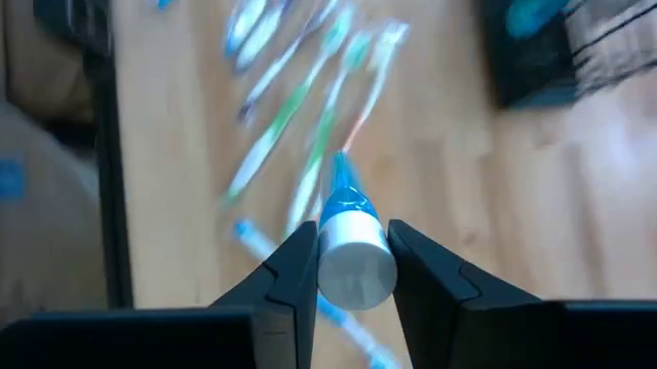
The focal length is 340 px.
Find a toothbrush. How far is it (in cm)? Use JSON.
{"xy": [354, 55], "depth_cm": 30.0}
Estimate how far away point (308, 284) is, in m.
0.072
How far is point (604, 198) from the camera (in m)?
0.304
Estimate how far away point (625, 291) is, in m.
0.297
